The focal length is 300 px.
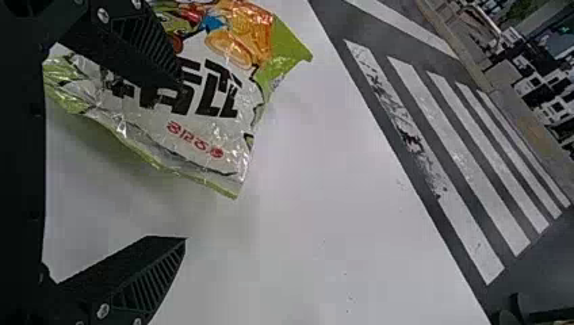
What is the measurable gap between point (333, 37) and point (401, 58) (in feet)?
4.077

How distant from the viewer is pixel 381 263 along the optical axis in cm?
31.6

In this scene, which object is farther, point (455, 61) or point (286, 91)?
point (455, 61)

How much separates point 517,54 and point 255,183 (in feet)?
29.861

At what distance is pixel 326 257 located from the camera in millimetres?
279

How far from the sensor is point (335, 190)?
33.9 centimetres

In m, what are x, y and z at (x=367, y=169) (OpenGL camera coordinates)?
(0.102, -0.012, -0.397)

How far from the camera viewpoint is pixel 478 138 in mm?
3544

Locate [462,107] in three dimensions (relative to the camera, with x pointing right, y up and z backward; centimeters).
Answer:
(225.9, 71.0, -386.9)

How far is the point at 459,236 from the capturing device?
2.014 meters

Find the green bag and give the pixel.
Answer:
[203, 102]

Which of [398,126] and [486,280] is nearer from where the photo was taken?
[486,280]

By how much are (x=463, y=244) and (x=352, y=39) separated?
2.028 metres

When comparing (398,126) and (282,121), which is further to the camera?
(398,126)

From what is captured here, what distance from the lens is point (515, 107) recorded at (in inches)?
228.71

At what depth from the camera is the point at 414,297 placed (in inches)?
12.53

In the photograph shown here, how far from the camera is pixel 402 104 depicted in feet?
8.863

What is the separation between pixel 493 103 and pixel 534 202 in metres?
2.463
